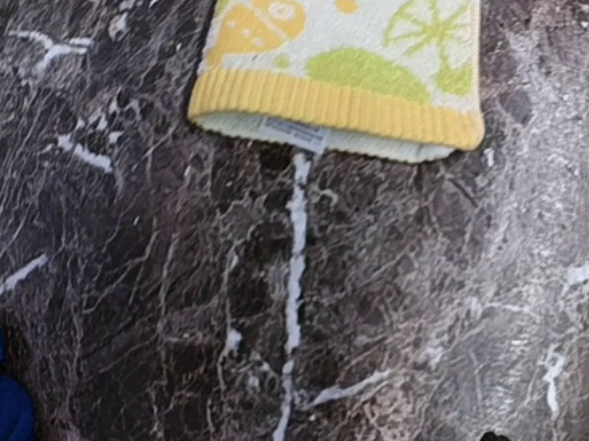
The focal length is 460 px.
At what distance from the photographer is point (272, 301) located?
0.185 metres

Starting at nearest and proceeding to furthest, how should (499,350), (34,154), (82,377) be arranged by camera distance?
(499,350), (82,377), (34,154)

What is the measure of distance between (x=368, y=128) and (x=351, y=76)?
2.4 cm

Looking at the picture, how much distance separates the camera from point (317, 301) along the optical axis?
18.2cm

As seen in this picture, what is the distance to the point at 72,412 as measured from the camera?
188mm

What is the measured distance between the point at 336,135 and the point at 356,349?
0.285 feet

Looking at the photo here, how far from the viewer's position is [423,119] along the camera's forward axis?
175 millimetres

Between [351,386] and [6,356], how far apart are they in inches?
6.77

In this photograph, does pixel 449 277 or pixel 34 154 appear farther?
pixel 34 154

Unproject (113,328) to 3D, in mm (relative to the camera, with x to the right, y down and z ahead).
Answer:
(-81, 48, 191)

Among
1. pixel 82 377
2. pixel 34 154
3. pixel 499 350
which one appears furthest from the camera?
pixel 34 154

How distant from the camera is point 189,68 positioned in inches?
8.10

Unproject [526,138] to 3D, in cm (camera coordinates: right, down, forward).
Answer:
(10.1, -3.6, 18.1)

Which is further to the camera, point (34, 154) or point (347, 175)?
point (34, 154)

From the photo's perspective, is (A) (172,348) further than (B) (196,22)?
No

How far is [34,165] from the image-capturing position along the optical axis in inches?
8.26

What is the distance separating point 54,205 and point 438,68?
0.620ft

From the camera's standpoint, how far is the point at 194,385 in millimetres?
183

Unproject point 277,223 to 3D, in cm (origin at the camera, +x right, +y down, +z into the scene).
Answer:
(-0.7, 0.1, 18.9)

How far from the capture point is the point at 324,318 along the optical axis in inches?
7.12

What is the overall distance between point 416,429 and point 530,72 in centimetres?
16.6

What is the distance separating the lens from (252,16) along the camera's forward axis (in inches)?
7.07

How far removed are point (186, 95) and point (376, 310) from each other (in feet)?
0.418
